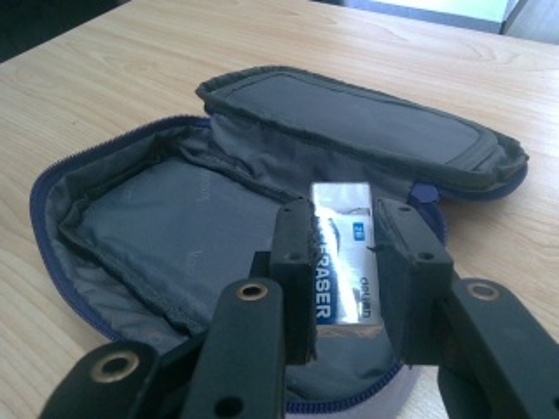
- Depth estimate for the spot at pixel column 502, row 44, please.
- Roughly 0.333 m.
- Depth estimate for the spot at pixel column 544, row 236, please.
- Roughly 0.200 m.
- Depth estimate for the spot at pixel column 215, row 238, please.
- Roughly 0.225 m.
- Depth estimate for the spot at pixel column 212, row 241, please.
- Roughly 0.224 m.
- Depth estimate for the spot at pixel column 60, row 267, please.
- Roughly 0.188 m.
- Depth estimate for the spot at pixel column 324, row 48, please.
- Roughly 0.370 m.
